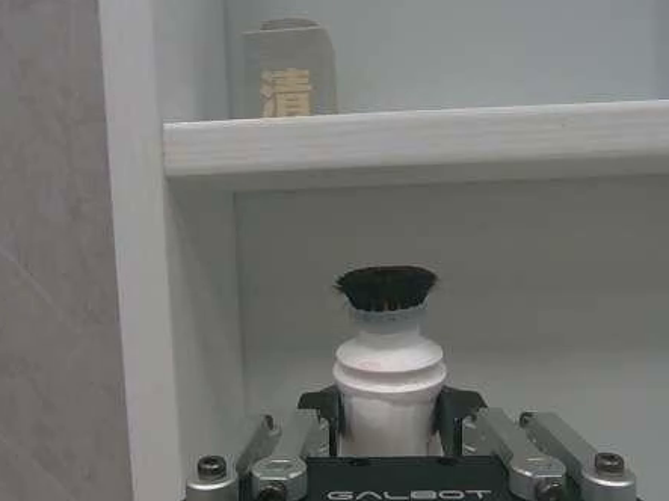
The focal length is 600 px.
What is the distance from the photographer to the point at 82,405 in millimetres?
305

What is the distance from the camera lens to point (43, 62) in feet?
0.94

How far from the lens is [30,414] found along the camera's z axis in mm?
309

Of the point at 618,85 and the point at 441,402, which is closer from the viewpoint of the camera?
the point at 441,402

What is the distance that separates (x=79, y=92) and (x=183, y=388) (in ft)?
0.56

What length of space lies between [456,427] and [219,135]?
0.12m

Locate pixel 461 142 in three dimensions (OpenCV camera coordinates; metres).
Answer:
(0.040, -0.034, 0.185)

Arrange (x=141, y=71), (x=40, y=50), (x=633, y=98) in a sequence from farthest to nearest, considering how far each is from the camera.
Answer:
(x=40, y=50) > (x=633, y=98) > (x=141, y=71)

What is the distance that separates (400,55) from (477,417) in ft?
0.54

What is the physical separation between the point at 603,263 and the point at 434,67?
118 millimetres

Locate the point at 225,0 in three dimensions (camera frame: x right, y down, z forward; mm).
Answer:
(-47, -110, 266)

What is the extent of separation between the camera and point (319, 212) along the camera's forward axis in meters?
0.28

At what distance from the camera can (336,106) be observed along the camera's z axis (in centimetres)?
23.0

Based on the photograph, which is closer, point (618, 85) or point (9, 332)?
point (618, 85)

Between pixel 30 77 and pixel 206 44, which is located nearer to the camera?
pixel 206 44

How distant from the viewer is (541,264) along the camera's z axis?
10.66 inches

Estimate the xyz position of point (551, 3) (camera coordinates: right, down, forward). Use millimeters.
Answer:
(95, -108, 258)

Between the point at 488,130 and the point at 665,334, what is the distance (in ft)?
0.51

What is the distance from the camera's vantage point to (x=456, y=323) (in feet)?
0.90

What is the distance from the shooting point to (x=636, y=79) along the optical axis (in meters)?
0.26

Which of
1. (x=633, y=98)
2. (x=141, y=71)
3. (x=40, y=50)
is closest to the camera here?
(x=141, y=71)

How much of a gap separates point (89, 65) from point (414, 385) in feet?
0.70

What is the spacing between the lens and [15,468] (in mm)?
312
